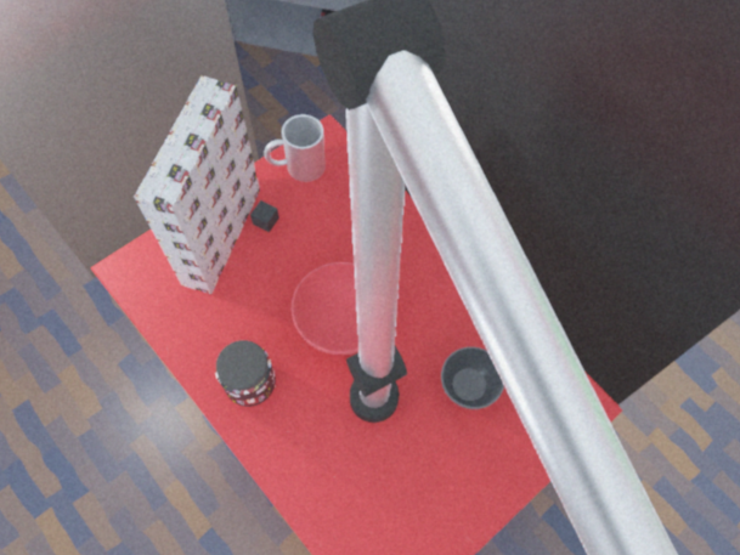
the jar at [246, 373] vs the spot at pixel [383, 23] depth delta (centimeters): 62
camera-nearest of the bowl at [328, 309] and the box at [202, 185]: box
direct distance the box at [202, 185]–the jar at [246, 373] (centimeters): 28
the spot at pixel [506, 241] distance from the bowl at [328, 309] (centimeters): 80
